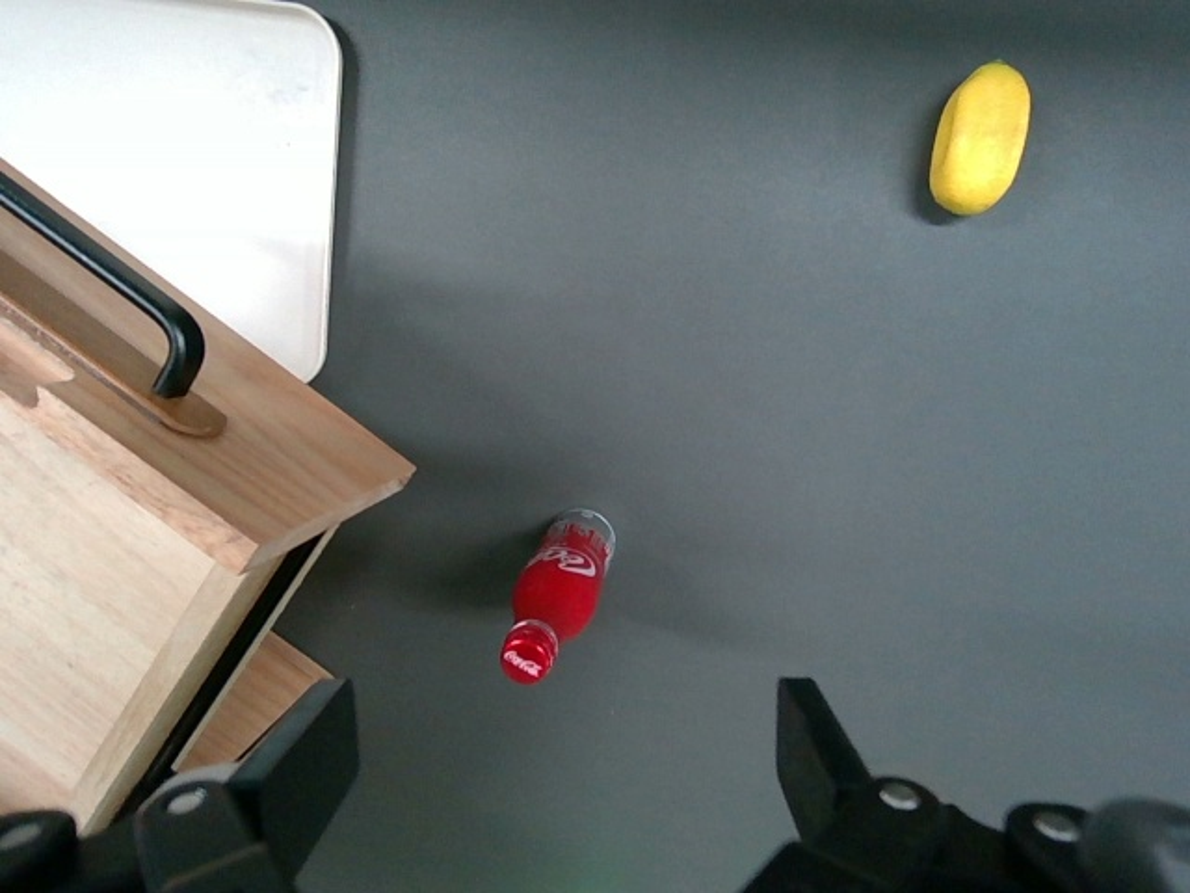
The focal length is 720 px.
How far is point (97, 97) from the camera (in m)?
0.52
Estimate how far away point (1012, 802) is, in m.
0.57
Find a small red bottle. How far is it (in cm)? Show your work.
Location: (555, 596)
Edge pixels: (519, 578), (592, 615)
Apparent size = √((592 − 519)² + (615 − 578)²) = 82 px
True size ≈ 5.0 cm
Distance = focal length × true size ÷ apparent size = 720 × 5.0 ÷ 82 = 43.9 cm
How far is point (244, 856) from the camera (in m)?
0.08
